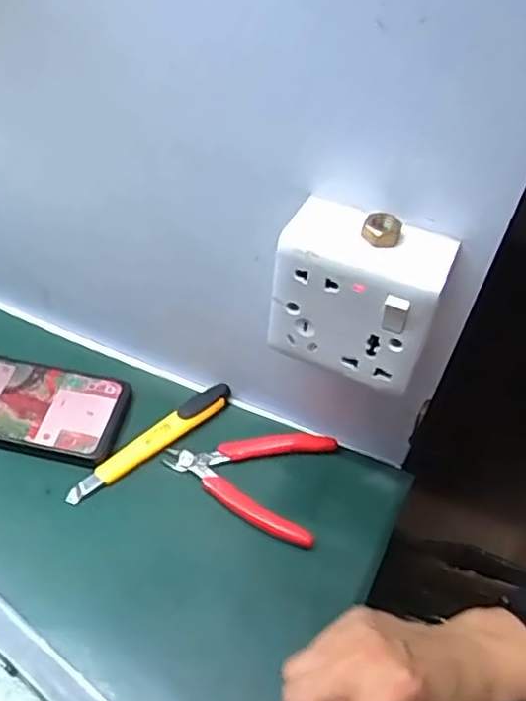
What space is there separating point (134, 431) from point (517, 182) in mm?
311

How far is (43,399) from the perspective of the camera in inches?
19.82

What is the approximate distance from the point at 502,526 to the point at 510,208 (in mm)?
693

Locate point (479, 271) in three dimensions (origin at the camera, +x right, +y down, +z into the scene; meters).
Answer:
(0.113, -0.041, 0.353)

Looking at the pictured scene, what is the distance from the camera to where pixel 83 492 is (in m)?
0.46

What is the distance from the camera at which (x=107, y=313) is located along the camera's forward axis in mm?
520

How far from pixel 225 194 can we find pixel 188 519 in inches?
8.71

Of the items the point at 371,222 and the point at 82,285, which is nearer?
the point at 371,222

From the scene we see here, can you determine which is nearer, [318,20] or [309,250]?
[318,20]

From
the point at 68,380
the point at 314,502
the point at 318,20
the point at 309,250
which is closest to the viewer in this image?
the point at 318,20

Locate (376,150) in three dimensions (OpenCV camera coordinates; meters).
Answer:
(0.057, -0.100, 0.343)

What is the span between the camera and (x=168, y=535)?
451 millimetres

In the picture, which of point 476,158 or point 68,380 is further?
point 68,380

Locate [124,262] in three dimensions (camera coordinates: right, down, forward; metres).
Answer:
(-0.098, -0.061, 0.467)

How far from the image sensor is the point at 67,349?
552 mm

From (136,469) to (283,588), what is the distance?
0.14 m

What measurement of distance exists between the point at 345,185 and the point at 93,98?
15.2cm

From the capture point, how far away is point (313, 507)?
46.9 cm

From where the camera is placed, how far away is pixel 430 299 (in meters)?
0.33

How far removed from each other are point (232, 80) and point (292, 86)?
32 millimetres

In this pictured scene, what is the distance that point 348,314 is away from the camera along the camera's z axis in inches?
14.16

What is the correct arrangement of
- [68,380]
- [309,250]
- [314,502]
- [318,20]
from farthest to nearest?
[68,380] > [314,502] > [309,250] > [318,20]

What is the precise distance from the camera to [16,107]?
409 millimetres
